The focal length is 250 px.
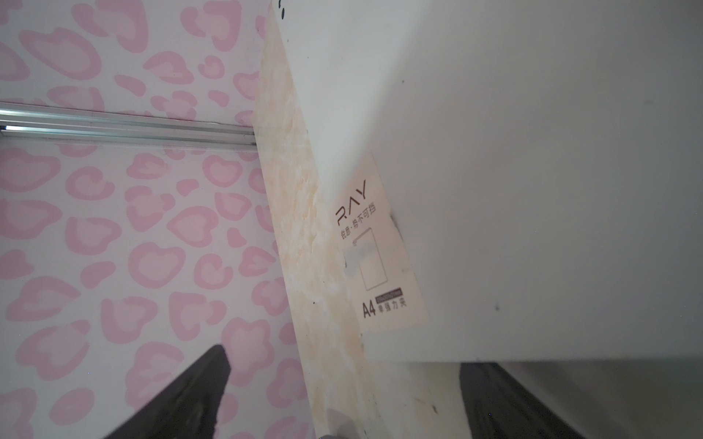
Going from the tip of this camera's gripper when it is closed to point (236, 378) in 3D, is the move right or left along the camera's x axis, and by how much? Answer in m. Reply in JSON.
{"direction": "left", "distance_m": 0.154}

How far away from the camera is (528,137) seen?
0.066 metres

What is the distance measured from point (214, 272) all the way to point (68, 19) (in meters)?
0.353

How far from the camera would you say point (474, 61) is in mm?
78

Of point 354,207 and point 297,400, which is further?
point 297,400

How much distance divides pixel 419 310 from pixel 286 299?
1.217ft

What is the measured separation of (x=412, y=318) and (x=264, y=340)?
358mm

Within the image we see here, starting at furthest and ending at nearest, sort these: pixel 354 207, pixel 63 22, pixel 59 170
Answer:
pixel 59 170
pixel 63 22
pixel 354 207

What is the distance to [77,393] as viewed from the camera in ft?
0.962

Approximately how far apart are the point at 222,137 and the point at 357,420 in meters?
0.488

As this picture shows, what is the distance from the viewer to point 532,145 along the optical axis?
0.066 meters

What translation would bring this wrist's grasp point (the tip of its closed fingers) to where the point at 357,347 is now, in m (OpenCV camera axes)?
(0.012, 0.043, 0.099)

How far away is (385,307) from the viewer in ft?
0.398

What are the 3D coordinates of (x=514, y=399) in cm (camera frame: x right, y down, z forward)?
(4.6, 4.5, 6.6)

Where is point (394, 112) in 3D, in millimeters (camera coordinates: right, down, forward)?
(23, -44, 107)

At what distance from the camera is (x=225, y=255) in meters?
0.425

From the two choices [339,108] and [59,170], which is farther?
[59,170]

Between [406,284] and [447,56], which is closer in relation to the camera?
[447,56]

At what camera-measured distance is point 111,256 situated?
361 millimetres

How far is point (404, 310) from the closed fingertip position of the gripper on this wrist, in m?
0.035

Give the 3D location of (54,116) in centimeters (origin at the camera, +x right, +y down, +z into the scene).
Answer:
(-44.2, -14.8, 37.6)

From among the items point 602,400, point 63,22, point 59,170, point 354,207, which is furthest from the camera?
point 59,170

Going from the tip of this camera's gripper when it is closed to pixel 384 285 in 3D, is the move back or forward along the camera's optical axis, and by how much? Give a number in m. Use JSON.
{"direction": "forward", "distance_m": 0.026}

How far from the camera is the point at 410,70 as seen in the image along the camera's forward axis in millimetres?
99

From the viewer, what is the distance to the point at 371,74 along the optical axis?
121 mm

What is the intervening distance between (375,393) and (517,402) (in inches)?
5.30

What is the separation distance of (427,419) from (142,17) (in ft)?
1.640
